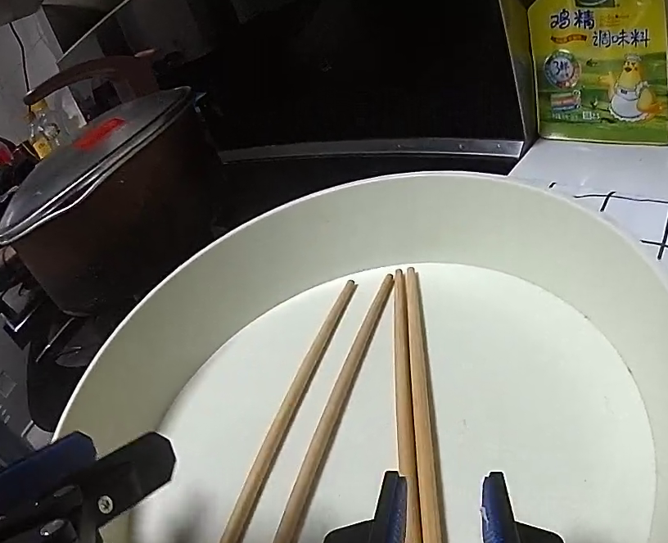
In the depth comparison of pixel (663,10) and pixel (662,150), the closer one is pixel (663,10).
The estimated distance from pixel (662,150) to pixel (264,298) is 14 inches.
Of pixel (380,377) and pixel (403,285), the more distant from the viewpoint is pixel (403,285).
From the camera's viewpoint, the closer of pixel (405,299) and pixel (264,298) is pixel (405,299).
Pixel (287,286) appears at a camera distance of 13 inches.
